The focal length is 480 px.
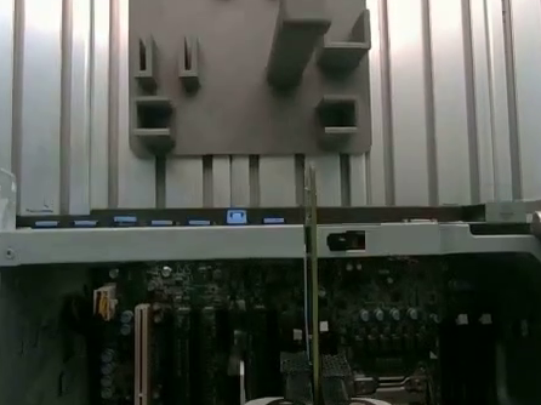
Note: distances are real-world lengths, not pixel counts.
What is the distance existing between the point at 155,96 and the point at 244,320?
0.201 m

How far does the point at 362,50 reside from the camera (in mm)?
386

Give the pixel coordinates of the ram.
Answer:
(312, 258)

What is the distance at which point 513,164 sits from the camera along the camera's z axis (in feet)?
1.415

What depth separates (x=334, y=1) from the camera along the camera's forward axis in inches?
16.57

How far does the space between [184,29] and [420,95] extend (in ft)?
0.708

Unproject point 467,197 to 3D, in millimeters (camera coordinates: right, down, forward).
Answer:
(177, -5, 426)

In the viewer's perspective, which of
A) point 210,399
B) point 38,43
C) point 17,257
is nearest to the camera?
point 17,257

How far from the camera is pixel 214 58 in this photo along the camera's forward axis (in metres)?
0.411

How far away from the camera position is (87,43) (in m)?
0.411

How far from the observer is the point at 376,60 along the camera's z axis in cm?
42.9

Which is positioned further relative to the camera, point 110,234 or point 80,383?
point 80,383

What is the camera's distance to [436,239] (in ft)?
0.817

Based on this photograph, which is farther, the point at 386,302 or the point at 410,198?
the point at 410,198

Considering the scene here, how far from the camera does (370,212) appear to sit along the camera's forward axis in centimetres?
40.2

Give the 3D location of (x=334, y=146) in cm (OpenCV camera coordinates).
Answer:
(5.6, -4.9, 41.8)

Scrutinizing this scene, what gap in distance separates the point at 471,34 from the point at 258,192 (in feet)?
0.807

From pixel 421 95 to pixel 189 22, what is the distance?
21.5cm
